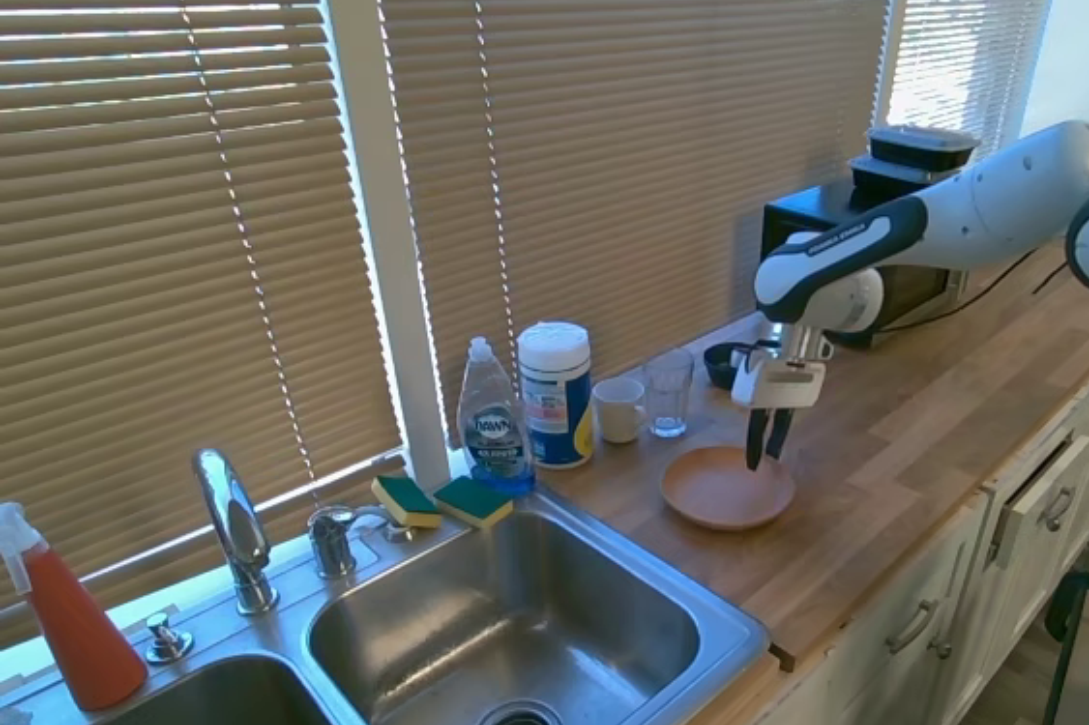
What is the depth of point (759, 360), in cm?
106.7
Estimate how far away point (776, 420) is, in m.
1.186
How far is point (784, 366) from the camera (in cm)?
111.3
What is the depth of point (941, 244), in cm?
83.1
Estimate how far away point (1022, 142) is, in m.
0.770
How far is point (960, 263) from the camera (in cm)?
85.1
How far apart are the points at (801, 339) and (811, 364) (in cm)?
7.1
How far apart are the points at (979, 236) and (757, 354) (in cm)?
34.1
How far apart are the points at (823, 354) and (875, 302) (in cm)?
15.6
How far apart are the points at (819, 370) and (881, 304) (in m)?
0.190
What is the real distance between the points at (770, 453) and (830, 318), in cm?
27.1
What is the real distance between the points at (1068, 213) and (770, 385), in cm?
44.1
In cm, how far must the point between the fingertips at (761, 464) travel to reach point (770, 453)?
3.1
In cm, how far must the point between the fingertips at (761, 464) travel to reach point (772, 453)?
3.1
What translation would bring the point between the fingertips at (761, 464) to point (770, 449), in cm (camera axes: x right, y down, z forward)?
1.8, -2.3, 1.8
